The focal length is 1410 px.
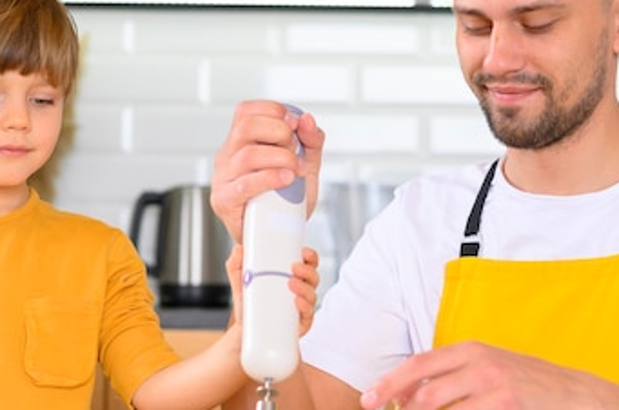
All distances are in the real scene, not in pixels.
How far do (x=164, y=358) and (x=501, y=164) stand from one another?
0.47m

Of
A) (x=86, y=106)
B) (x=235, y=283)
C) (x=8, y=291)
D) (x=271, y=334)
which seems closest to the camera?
(x=271, y=334)

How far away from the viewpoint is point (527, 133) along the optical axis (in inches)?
62.5

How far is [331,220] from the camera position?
10.6ft

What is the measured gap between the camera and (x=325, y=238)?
323 cm

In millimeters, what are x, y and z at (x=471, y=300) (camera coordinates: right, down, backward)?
(176, 104, -1535)

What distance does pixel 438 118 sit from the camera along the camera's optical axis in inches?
130

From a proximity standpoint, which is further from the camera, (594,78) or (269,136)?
(594,78)

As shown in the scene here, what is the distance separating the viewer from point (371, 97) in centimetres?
330

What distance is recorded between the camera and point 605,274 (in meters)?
1.50

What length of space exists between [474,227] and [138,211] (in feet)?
5.03

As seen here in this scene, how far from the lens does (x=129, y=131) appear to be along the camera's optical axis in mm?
3277

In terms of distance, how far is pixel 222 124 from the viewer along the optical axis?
328 cm

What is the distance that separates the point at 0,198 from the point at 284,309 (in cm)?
70

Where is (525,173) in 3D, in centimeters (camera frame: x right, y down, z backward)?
(25, -4, -165)

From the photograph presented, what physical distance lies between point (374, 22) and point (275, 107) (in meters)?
2.17

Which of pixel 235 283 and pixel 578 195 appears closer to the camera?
pixel 235 283

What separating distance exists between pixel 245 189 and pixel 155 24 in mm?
2235

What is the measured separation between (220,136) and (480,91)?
1.73 metres

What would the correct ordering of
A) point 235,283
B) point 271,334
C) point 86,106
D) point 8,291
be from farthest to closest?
point 86,106 > point 8,291 > point 235,283 > point 271,334

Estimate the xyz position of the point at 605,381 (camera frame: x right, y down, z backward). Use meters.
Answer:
(0.25, 0.15, -1.17)

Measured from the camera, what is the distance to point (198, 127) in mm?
3282

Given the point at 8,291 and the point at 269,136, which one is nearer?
the point at 269,136
